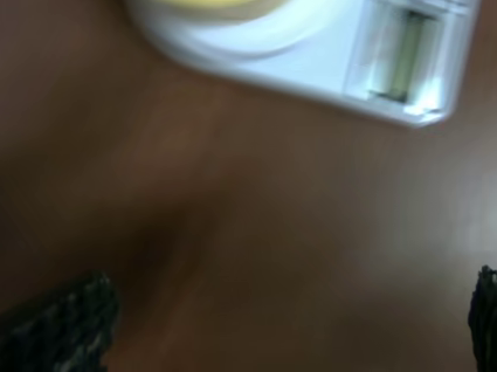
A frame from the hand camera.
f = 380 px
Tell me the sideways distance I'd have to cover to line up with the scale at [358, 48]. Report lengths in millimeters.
39 to the right

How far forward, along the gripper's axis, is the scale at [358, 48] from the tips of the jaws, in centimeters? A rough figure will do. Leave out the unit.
18

